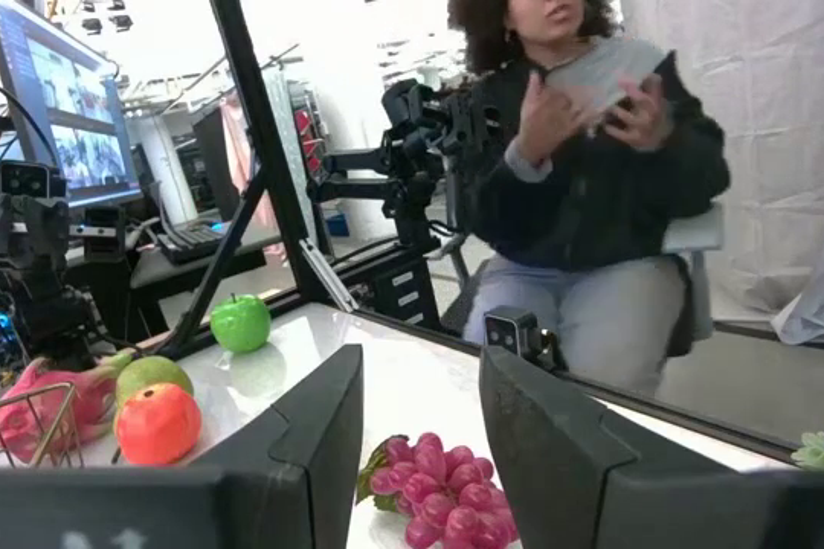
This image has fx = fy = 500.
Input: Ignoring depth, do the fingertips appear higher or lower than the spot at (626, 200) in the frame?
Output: lower
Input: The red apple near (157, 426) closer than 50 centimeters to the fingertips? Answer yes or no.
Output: yes
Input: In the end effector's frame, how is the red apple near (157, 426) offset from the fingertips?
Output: 19.0 centimeters to the left; 19.4 centimeters down; 23.8 centimeters forward
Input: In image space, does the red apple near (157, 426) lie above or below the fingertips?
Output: below
